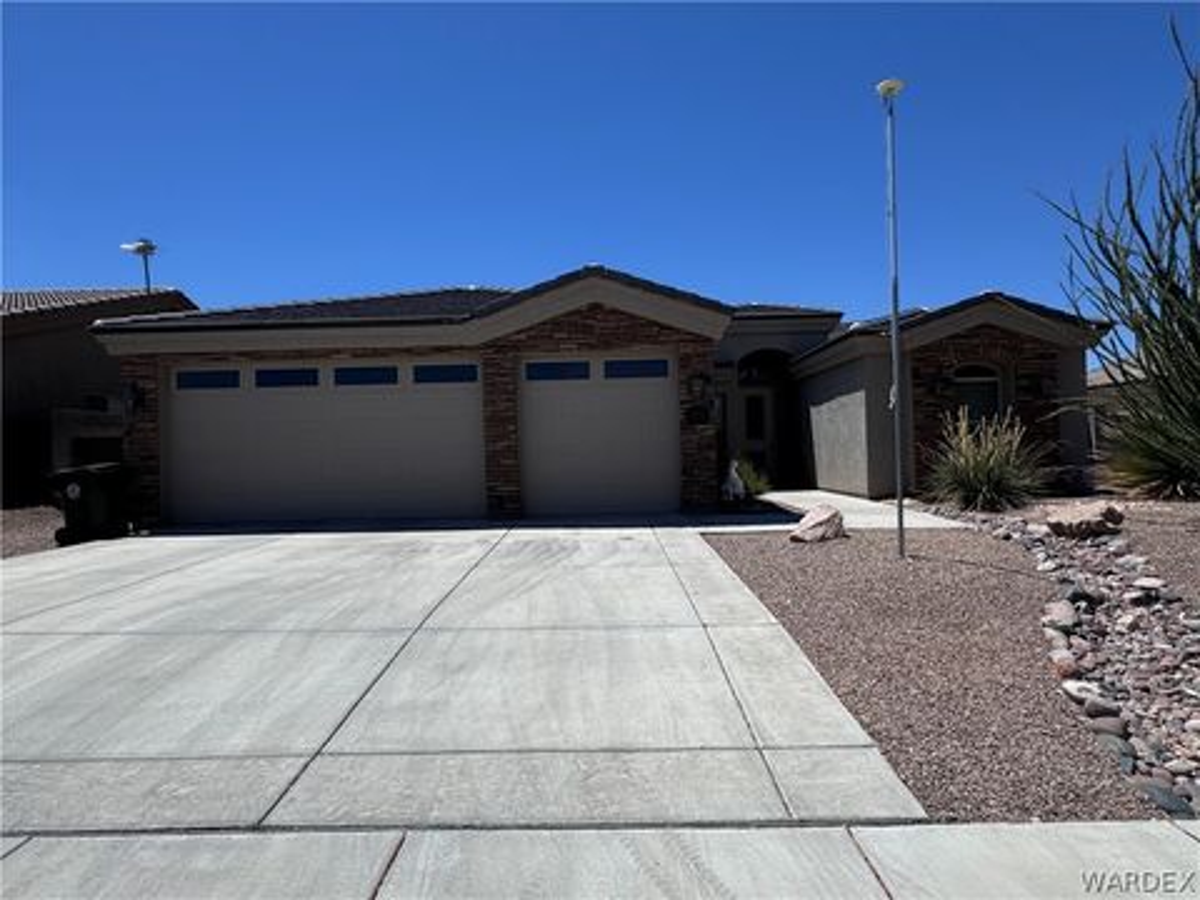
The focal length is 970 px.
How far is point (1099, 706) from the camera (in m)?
5.320
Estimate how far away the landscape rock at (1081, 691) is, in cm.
559.0
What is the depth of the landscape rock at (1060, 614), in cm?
715.6
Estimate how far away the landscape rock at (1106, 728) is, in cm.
511.7
